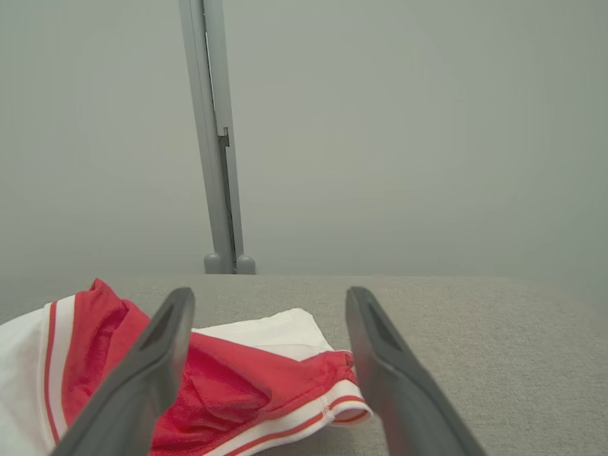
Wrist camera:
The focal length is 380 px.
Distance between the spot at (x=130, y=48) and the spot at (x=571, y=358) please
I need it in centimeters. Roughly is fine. 76 centimeters.
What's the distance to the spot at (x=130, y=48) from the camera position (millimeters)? 659 millimeters.
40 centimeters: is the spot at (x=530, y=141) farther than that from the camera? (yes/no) Yes.
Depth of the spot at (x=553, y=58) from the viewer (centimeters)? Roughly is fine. 64 centimeters.
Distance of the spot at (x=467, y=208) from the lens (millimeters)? 746 millimeters.
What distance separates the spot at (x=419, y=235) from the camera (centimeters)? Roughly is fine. 77 centimeters.
